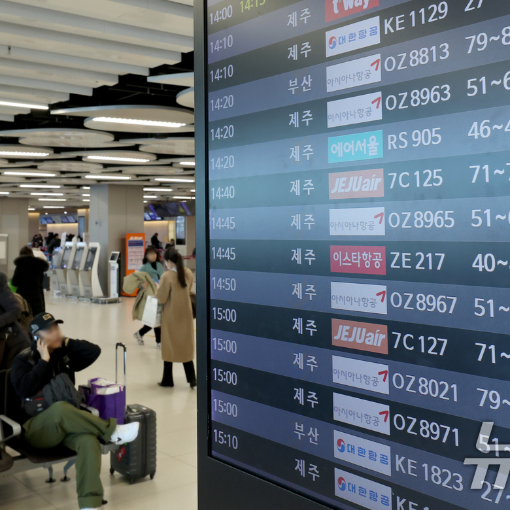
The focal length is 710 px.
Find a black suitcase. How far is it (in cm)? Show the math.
Location: (139, 448)
Edge pixels: (130, 482), (145, 407)
Span in pixels = √((145 − 130)² + (482 − 407)²) = 76 px
Actual span ≈ 51.4 cm
Distance = focal length × actual span ÷ span in pixels = 710 × 51.4 ÷ 76 = 480.2 cm
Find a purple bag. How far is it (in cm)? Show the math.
Location: (108, 393)
Edge pixels: (103, 418), (118, 342)
Span in pixels = √((118 − 103)² + (418 − 342)²) = 77 px
Actual span ≈ 52.3 cm
Distance = focal length × actual span ÷ span in pixels = 710 × 52.3 ÷ 77 = 482.2 cm
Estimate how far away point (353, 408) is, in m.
1.925
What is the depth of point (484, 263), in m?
1.758
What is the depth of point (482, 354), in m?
1.753
